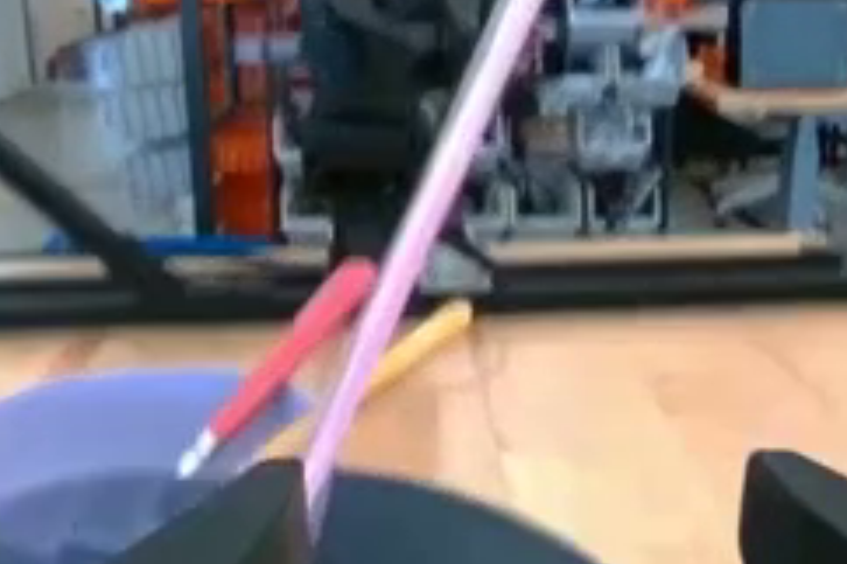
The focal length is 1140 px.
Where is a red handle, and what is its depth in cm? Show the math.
Location: (246, 401)
Edge pixels: (212, 433), (369, 264)
Size in pixels = √((369 - 212)² + (433 - 264)²) = 231 px
Physical size ≈ 9.5 cm
Depth = focal length × physical size / size in pixels = 1140 × 9.5 / 231 = 46.9 cm
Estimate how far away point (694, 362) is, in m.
0.677
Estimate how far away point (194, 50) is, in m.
2.723
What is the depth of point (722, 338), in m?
0.723
